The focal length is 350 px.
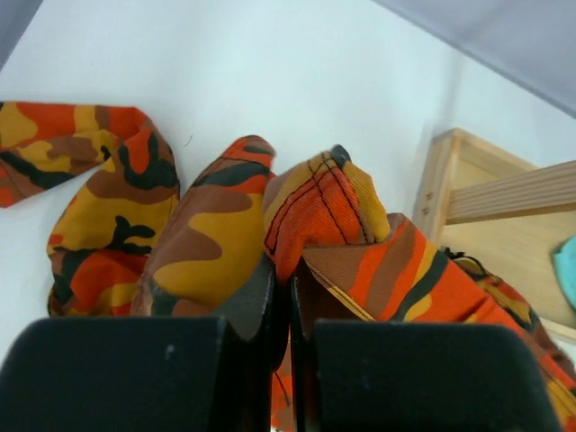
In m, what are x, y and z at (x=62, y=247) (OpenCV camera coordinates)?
(-0.233, 0.030, 0.360)

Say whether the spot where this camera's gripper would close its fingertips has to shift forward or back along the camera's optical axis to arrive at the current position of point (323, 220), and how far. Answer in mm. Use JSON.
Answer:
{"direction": "back", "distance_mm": 31}

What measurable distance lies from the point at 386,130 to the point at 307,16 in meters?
0.21

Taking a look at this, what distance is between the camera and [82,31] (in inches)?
16.81

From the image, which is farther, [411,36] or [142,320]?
[411,36]

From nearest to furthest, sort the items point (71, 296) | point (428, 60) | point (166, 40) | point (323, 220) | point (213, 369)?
point (213, 369)
point (323, 220)
point (71, 296)
point (166, 40)
point (428, 60)

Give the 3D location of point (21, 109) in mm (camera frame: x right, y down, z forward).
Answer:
(-297, -120, 387)

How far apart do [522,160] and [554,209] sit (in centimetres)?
23.2

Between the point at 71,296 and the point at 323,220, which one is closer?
the point at 323,220

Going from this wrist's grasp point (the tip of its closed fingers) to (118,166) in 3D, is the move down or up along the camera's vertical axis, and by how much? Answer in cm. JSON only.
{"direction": "up", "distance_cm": 7.2}

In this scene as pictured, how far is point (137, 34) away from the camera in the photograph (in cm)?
44.5

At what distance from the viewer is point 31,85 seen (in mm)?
403

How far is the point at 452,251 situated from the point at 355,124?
0.24m

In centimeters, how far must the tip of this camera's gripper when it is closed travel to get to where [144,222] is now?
29.3

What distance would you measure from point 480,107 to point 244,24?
1.330 feet

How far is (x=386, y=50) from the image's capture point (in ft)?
1.81

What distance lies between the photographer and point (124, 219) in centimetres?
38.6

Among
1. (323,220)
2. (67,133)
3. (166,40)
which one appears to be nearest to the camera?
(323,220)

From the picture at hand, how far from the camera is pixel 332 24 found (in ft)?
1.74

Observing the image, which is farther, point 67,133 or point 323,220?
point 67,133

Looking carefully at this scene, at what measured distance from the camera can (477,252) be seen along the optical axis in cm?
54.1

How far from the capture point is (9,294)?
37.1cm

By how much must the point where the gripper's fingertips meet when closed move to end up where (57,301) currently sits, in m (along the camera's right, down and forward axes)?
(-0.236, 0.068, 0.211)

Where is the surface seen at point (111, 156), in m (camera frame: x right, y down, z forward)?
(-0.186, -0.065, 0.368)

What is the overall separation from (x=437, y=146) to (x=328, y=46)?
0.22m

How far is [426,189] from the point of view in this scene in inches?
20.29

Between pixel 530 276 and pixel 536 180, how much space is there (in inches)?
10.82
